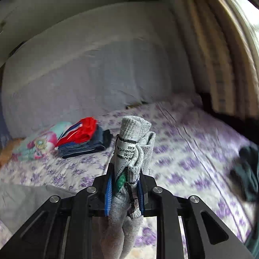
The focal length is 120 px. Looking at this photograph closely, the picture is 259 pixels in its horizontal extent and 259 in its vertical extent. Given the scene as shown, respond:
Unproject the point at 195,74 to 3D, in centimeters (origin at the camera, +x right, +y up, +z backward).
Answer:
(48.3, 40.1, -73.5)

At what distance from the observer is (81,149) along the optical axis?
1.809 ft

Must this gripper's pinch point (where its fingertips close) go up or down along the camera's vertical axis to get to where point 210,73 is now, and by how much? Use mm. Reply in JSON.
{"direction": "up", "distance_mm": 314}

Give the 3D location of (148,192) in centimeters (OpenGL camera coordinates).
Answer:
(1.4, -4.4, -7.8)

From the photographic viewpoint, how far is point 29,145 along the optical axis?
564 mm

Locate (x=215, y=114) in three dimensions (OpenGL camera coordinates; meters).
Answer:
(0.448, 0.087, -0.529)

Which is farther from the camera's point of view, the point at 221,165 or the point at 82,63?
the point at 82,63

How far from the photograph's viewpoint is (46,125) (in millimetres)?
938

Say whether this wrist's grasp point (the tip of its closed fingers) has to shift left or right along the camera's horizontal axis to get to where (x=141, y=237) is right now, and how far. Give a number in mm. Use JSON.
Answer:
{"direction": "right", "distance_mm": 27}

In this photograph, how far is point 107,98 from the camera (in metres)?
0.833

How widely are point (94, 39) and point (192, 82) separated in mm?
809

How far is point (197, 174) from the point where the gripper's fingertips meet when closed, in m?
0.240

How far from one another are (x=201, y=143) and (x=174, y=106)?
0.379 metres

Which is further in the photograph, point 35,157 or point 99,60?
point 99,60

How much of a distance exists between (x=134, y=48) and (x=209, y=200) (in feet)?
3.008

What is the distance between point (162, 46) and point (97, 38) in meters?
0.498

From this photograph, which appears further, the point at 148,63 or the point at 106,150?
the point at 148,63

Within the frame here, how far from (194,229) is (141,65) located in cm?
86.7

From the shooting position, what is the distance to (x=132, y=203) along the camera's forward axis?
9.3cm

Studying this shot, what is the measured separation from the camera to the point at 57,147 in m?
0.536

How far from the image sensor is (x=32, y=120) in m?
0.904

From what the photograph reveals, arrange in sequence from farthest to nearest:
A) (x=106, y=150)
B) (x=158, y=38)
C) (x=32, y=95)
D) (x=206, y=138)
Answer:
(x=32, y=95) → (x=158, y=38) → (x=106, y=150) → (x=206, y=138)

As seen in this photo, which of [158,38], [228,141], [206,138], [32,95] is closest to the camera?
[228,141]

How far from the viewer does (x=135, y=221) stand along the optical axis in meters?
0.095

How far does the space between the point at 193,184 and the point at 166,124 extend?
452 mm

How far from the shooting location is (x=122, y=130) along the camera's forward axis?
0.317 ft

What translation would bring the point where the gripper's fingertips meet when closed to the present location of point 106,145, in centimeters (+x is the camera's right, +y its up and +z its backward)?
(-10.6, -3.1, -44.8)
